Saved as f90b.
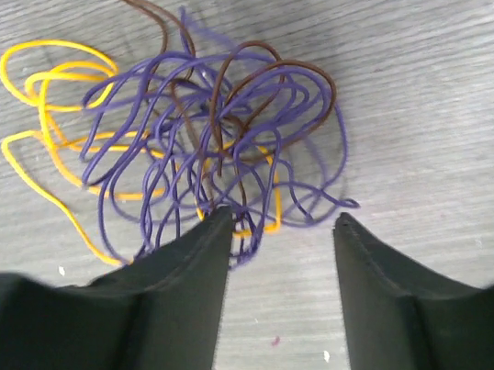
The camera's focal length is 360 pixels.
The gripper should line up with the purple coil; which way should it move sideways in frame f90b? left
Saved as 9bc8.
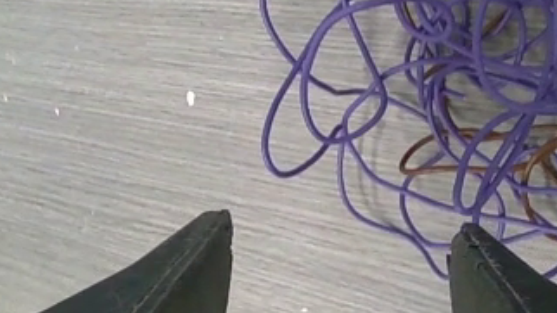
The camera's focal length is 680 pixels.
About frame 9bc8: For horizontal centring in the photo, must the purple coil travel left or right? left
